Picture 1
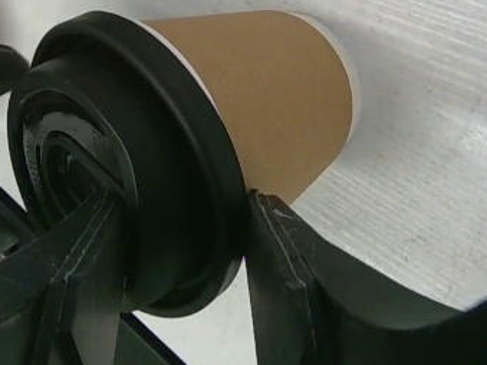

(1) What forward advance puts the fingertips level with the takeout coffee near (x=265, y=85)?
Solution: 0.021 m
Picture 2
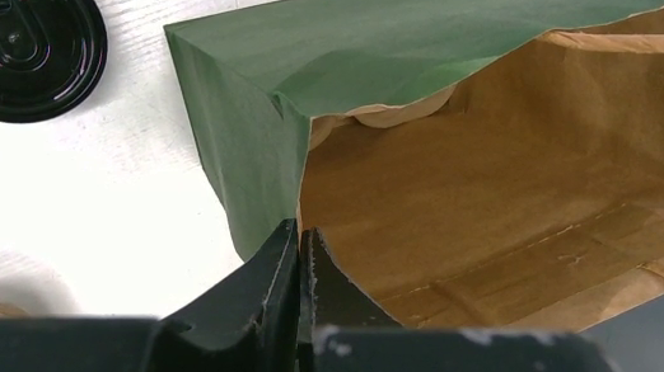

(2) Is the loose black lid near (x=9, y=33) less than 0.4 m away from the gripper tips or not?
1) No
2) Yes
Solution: 2
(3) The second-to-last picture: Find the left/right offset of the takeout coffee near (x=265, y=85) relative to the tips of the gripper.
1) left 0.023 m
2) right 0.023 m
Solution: 2
